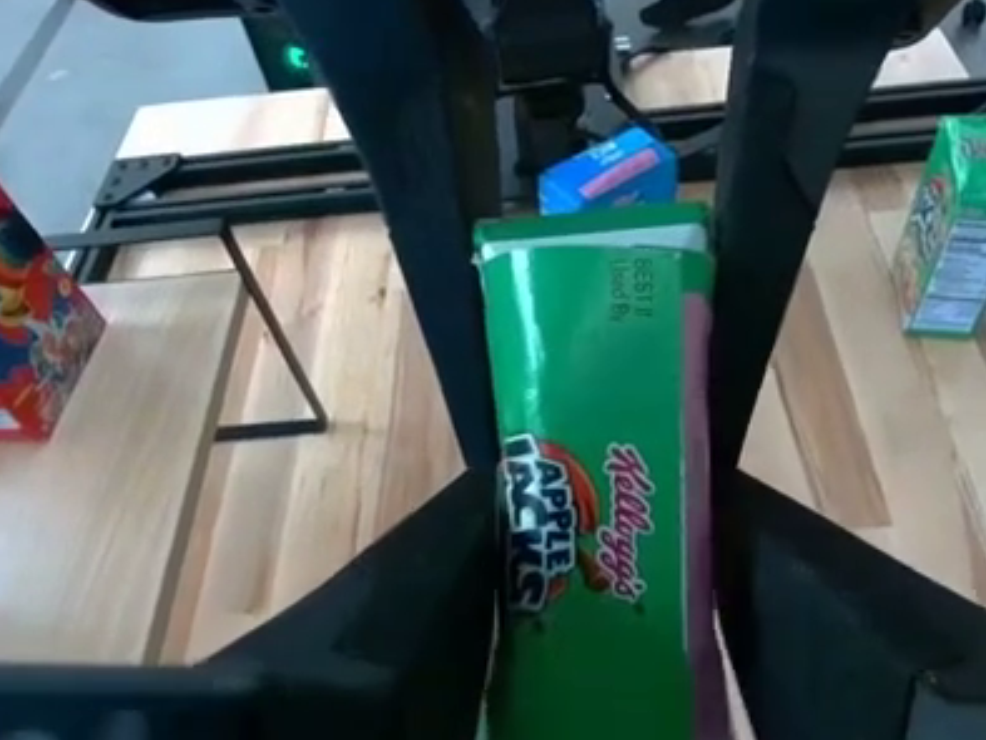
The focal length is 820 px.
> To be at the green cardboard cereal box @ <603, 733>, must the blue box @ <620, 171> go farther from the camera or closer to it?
closer
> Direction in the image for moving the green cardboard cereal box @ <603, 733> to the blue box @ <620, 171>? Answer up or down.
up
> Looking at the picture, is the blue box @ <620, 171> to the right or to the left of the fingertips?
right
